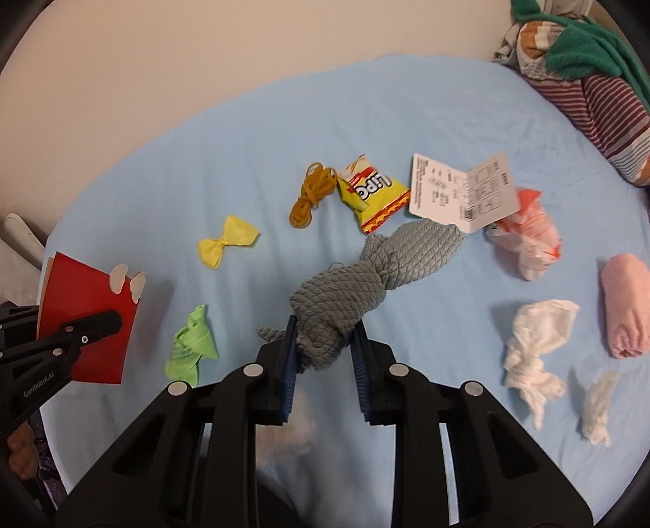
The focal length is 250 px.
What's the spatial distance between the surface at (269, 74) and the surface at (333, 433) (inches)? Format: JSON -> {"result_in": 22.5}
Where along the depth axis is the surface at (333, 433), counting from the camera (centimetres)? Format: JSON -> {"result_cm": 16.6}
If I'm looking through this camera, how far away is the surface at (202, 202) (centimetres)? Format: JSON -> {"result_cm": 27.9}
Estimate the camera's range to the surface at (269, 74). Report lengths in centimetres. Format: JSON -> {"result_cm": 39.2}
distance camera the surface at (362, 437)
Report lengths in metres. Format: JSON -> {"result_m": 0.162}
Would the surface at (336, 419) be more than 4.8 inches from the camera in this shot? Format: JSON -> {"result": true}
